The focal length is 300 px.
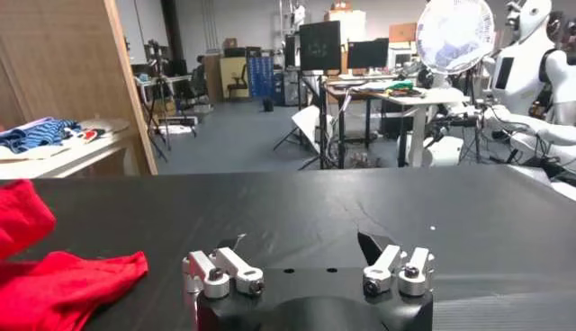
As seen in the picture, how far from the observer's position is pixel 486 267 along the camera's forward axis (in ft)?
1.114

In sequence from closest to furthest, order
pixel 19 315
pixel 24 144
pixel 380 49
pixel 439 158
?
pixel 19 315 → pixel 24 144 → pixel 439 158 → pixel 380 49

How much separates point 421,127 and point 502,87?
0.476 meters

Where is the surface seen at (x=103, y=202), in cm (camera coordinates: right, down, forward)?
(-35.5, 6.4, 55.9)

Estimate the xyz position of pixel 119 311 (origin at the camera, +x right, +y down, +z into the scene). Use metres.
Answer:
(-0.179, 0.149, 0.308)

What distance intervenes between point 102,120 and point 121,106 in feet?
0.859

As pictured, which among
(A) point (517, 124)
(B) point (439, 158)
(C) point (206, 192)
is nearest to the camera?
(C) point (206, 192)

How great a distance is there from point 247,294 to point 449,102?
1503 millimetres

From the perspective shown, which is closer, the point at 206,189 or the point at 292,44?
the point at 206,189

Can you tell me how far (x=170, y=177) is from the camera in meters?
0.660

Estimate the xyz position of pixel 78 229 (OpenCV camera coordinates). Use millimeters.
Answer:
(-337, 97, 470)

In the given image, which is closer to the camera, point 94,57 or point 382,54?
point 94,57

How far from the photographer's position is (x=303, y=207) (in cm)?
50.0

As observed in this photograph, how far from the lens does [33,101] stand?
134.8cm

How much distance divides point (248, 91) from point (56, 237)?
729.1 cm

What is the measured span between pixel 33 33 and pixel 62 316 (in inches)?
58.82

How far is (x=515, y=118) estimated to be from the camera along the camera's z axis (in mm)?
1300

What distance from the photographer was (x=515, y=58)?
1.522 m

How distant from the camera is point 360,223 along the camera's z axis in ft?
1.453

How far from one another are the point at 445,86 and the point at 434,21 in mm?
344

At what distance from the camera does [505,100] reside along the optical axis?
1.562 meters

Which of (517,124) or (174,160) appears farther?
(174,160)

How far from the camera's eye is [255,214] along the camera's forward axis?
19.14 inches
